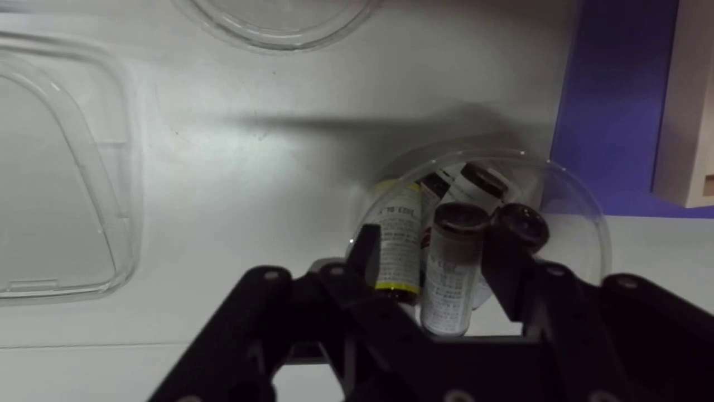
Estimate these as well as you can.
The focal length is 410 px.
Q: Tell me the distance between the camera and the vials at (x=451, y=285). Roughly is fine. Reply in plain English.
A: The camera sees the vials at (x=451, y=285) at a depth of 18 cm.
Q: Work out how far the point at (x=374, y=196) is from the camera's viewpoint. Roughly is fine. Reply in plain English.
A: From the lens, the point at (x=374, y=196) is about 23 cm away.
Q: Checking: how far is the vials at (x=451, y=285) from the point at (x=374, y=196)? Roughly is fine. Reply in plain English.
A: Going straight from the vials at (x=451, y=285) to the point at (x=374, y=196) covers 7 cm.
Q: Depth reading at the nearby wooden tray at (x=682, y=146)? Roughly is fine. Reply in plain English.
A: The z-distance from the camera to the nearby wooden tray at (x=682, y=146) is 22 cm.
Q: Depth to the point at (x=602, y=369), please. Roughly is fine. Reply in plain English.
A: Along the camera's viewing axis, the point at (x=602, y=369) is 8 cm out.
